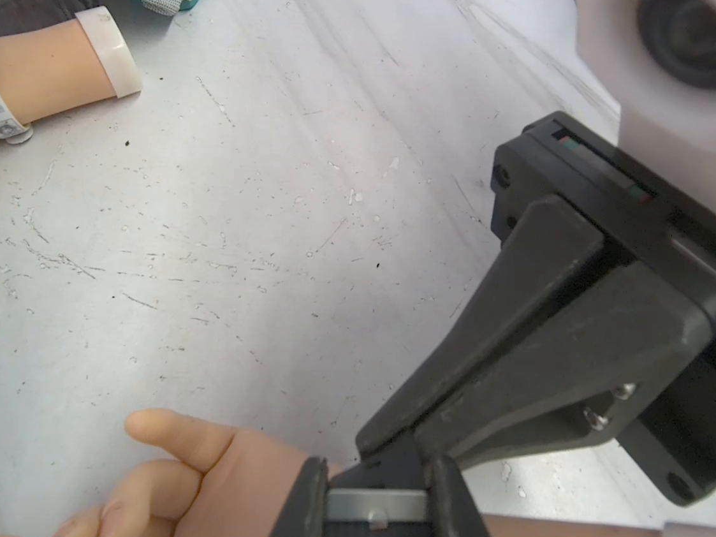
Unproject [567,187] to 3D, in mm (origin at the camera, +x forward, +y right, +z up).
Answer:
(113, 57, 21)

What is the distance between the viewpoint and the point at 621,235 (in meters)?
0.102

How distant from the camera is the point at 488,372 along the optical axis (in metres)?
0.102

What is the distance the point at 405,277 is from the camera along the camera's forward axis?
243mm

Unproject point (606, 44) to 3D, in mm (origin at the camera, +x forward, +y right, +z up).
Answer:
(64, 40, 34)

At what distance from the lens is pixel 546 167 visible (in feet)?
0.387

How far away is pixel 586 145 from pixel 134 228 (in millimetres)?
232

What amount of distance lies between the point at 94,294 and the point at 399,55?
0.259 metres

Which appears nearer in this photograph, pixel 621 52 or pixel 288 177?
pixel 621 52

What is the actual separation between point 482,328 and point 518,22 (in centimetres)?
35.0

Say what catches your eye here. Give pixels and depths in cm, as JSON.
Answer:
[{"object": "silver buckle", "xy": [378, 504], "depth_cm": 8.9}]

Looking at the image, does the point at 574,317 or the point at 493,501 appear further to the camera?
the point at 493,501

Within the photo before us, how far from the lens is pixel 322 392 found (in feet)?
0.699

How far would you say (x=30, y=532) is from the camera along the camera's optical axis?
18.5cm

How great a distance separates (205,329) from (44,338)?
0.074 metres

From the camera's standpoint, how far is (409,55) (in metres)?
0.330

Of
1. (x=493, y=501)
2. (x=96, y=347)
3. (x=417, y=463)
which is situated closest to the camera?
(x=417, y=463)

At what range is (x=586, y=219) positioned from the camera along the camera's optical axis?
10.8 centimetres
